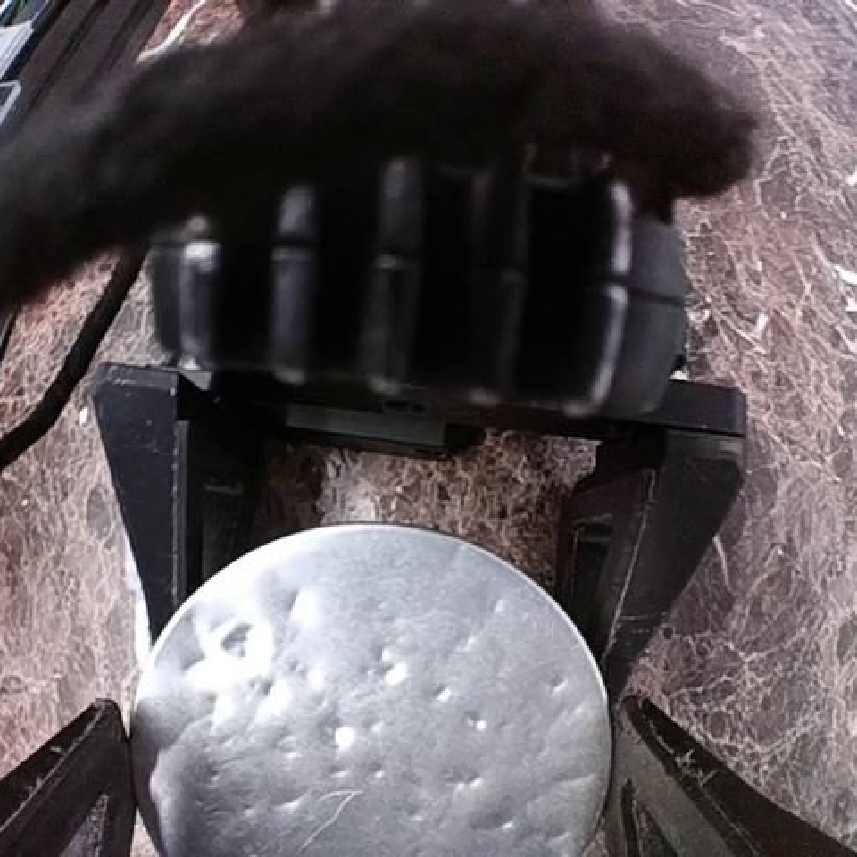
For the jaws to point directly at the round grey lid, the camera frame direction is up.
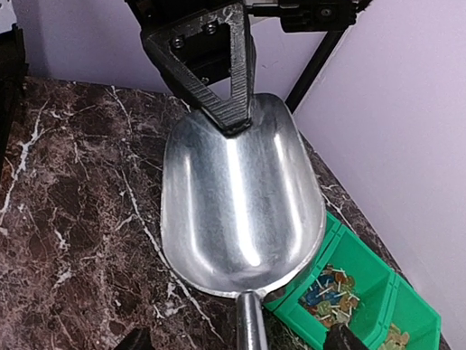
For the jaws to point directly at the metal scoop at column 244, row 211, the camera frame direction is up.
